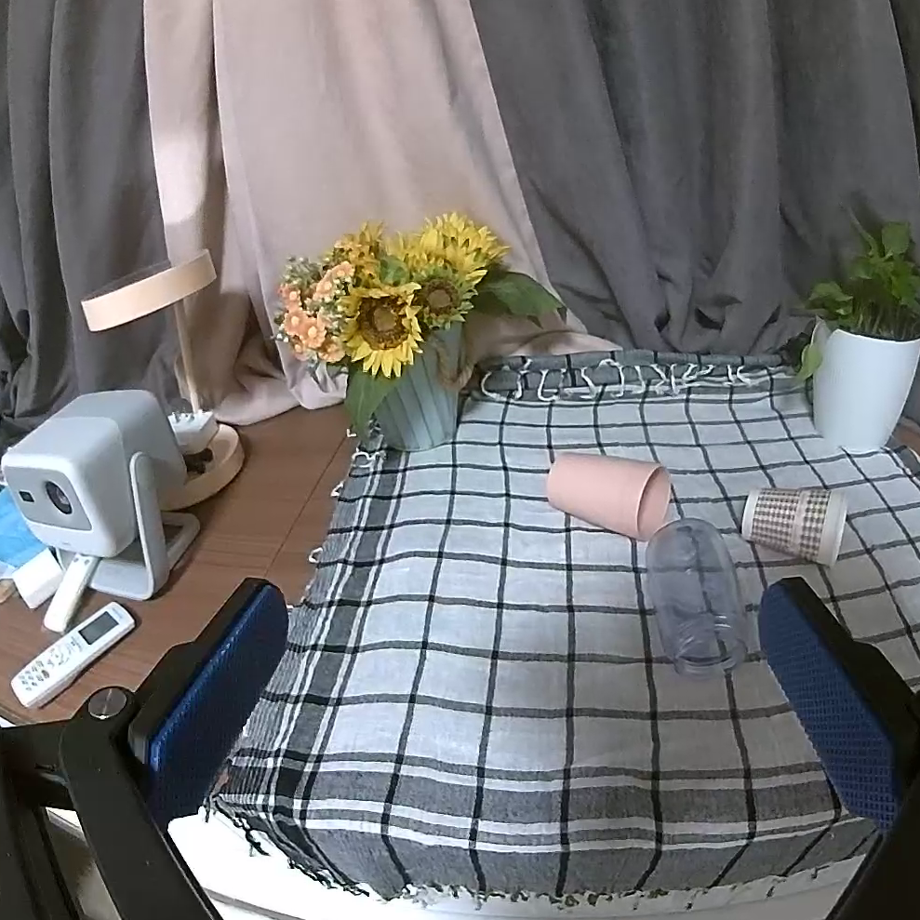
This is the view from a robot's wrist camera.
(1) So which is further, the white potted plant or the houndstooth paper cup at (793, 523)? Answer in JSON.
Solution: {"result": "white potted plant"}
(2) Edge to edge, how wide is the pink cup at (609, 492) in centimetres? Answer in JSON.
Solution: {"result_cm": 7.0}
(3) Of the checked cloth and the lamp, which has the smaller depth? Answer in JSON.
Solution: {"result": "checked cloth"}
(4) What size is the pink cup at (609, 492) along its longest edge in centimetres? Answer in JSON.
Solution: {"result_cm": 12.6}
(5) Is the sunflower vase nearer to the camera than the projector, or the other way round? Answer in JSON.
Solution: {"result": "projector"}
